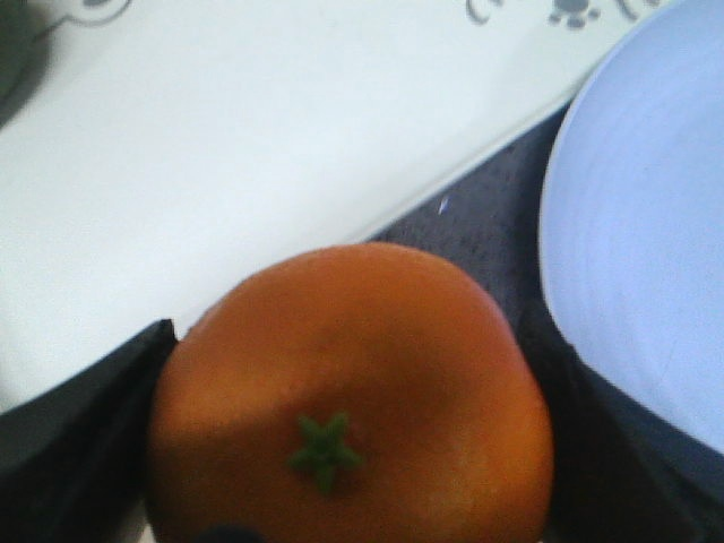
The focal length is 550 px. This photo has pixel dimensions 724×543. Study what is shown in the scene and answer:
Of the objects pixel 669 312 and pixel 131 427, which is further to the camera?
pixel 669 312

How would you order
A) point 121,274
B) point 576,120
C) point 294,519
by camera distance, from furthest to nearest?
point 121,274 → point 576,120 → point 294,519

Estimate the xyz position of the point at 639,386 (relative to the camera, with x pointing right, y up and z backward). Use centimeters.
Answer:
(9.4, -4.8, -19.0)

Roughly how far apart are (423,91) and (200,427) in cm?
18.0

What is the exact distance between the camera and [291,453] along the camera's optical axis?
0.251ft

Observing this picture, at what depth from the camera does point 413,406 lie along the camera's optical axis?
0.08 metres

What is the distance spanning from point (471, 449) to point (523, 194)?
15.3 cm

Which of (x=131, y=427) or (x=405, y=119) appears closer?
(x=131, y=427)

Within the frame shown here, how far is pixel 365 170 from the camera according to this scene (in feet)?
0.72

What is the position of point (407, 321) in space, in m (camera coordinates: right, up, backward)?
(0.007, -0.012, -0.085)

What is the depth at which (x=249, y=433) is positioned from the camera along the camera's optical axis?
0.257 ft

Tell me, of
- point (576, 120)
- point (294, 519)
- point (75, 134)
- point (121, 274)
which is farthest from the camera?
point (75, 134)

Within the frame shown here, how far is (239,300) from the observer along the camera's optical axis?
0.09 meters

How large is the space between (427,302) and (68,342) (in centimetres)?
16.6

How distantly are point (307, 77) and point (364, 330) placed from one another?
17.5cm

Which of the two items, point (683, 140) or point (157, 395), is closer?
point (157, 395)

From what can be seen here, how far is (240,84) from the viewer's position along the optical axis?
23.6cm

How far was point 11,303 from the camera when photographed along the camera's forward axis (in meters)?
0.21

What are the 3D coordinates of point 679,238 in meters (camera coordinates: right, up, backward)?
(0.117, 0.003, -0.206)

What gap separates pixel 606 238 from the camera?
0.21 metres

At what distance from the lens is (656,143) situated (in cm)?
21.8

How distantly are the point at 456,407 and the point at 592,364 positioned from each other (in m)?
0.13

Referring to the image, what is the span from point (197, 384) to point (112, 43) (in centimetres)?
21.2
